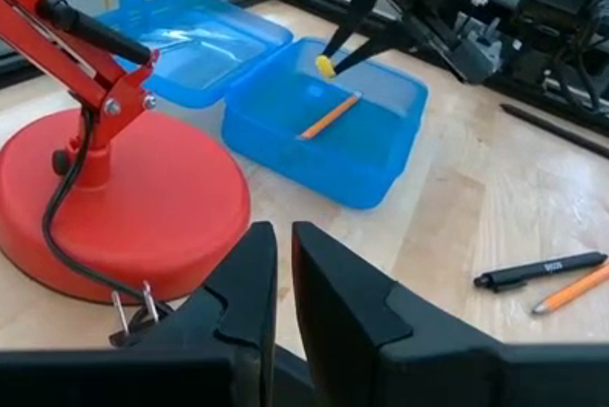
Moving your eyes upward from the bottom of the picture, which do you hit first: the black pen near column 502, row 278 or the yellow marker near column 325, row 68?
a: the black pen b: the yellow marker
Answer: a
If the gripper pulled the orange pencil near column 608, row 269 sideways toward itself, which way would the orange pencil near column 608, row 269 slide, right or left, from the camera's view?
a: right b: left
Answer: b
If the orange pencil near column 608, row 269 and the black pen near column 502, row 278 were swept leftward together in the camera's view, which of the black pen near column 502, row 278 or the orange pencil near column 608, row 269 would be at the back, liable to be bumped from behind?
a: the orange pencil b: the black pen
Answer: a
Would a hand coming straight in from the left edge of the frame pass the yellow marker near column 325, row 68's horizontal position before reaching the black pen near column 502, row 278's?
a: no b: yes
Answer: b
